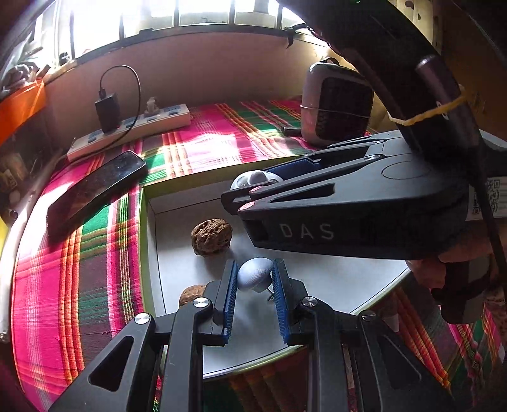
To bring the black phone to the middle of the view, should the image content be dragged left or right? right
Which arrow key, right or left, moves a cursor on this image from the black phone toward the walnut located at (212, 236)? right
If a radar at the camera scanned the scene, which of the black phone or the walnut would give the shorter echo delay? the walnut
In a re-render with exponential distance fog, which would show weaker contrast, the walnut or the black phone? the black phone
